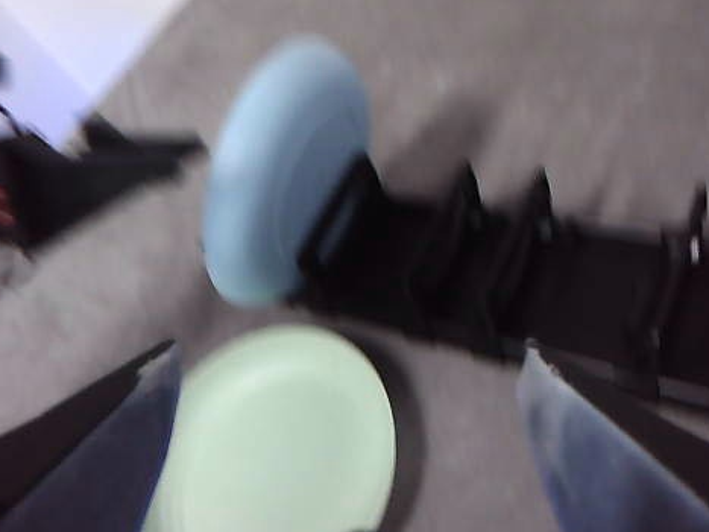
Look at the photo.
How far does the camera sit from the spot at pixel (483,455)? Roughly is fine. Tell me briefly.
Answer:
Close to 435 mm.
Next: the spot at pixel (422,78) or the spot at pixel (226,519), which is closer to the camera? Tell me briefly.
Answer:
The nearer one is the spot at pixel (226,519).
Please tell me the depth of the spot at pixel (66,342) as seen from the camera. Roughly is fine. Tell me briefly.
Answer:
It's about 658 mm away.
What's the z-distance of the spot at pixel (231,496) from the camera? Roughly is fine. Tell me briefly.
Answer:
That's 490 mm.
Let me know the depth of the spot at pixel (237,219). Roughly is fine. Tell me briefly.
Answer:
The spot at pixel (237,219) sits about 418 mm away.
